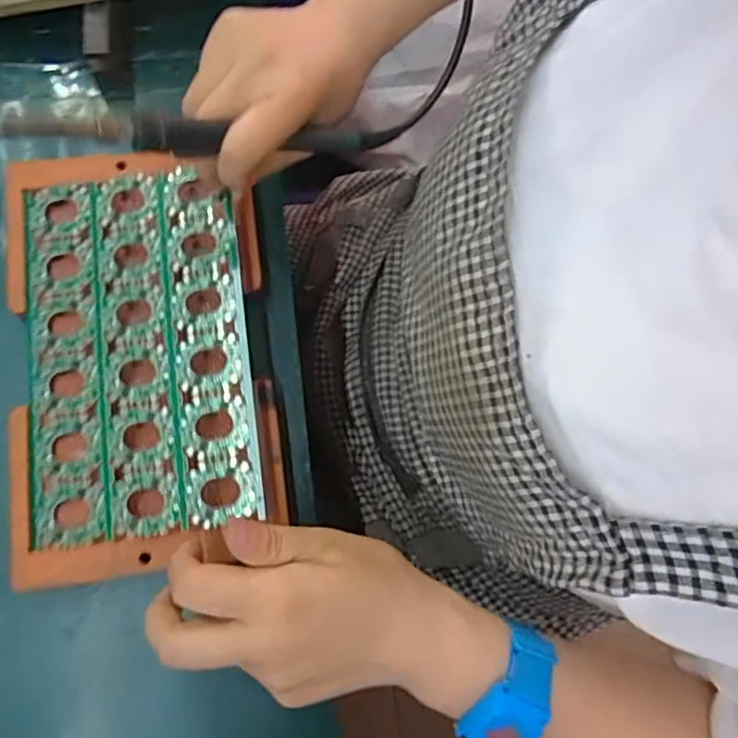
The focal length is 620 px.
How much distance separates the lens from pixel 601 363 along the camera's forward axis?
217mm

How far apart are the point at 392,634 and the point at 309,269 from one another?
0.297 m

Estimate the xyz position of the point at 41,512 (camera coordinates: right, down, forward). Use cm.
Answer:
(-17.0, 7.4, 31.5)

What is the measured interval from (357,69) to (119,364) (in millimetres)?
202

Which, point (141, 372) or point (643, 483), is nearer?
point (643, 483)

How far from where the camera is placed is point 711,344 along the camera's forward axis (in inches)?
7.69

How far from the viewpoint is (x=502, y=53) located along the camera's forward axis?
27.9 cm

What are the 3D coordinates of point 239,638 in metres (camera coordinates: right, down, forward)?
(-0.054, 0.111, 0.259)

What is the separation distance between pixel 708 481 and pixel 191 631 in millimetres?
204

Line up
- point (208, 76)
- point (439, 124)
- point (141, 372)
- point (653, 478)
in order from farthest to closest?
point (439, 124) > point (141, 372) > point (208, 76) > point (653, 478)

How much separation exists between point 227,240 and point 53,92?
0.528 feet

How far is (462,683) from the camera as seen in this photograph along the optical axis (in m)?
0.296

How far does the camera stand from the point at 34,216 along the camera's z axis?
34.8 cm

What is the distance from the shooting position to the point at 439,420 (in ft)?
1.155

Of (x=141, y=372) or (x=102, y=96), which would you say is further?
(x=102, y=96)

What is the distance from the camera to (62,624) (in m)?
0.315

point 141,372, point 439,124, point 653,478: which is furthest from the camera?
point 439,124

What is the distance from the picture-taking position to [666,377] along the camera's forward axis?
0.664 feet

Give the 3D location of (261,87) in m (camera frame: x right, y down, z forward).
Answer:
(-0.051, -0.133, 0.290)

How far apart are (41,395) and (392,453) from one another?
211 millimetres

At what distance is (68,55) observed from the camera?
1.257 ft

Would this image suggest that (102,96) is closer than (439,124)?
Yes

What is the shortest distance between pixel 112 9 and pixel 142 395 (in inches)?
9.62
